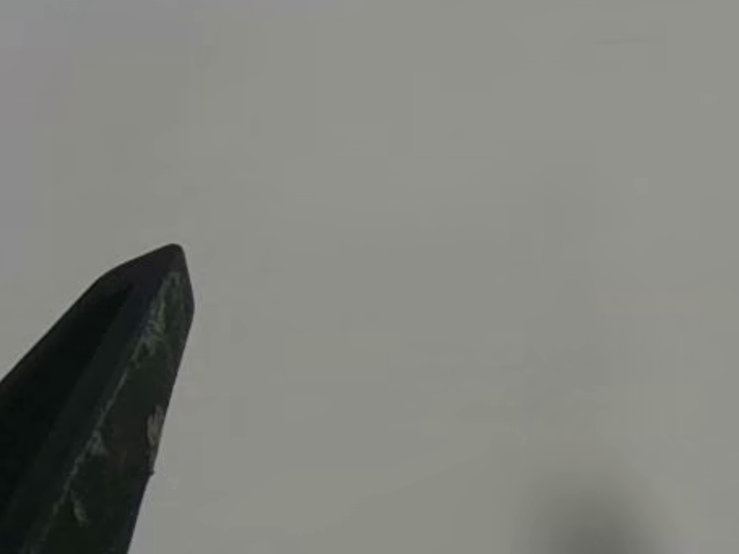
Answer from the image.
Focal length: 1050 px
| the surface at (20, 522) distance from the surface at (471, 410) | 15 cm |
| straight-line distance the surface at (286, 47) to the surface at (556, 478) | 17 cm |
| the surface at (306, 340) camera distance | 24 cm |
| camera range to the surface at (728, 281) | 23 cm |
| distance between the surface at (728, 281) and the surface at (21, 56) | 22 cm |
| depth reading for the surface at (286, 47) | 32 cm |
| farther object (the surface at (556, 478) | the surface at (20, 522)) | the surface at (556, 478) |
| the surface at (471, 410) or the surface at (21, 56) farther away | the surface at (21, 56) |
